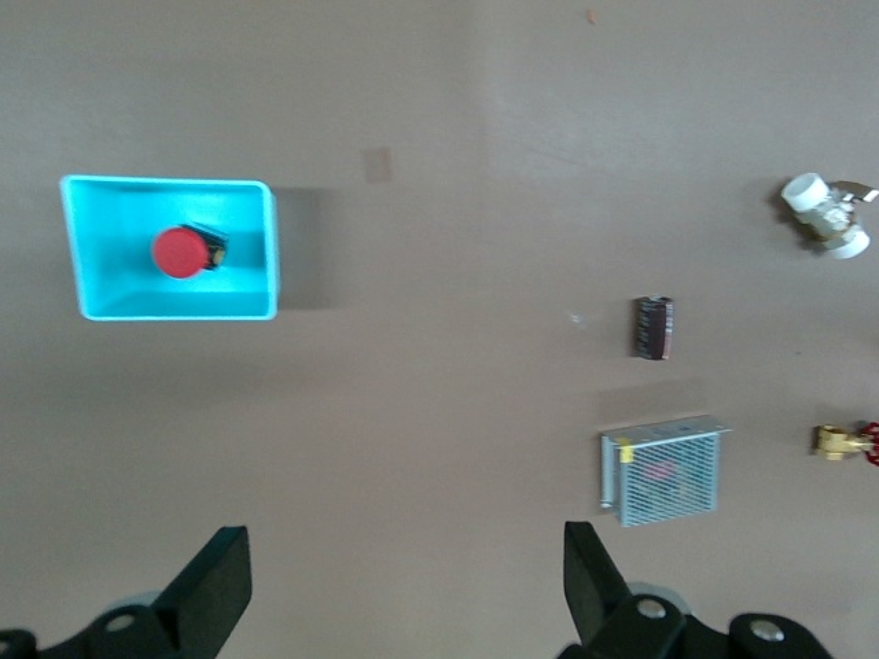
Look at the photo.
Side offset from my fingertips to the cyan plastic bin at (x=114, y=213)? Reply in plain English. From here, 26.5 cm left.
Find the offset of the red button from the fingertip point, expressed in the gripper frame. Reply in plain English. The fingertips need to go 18.6 cm left, 10.2 cm up and 24.2 cm forward.
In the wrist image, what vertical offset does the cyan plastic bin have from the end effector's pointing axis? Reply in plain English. Just 13.9 cm up.
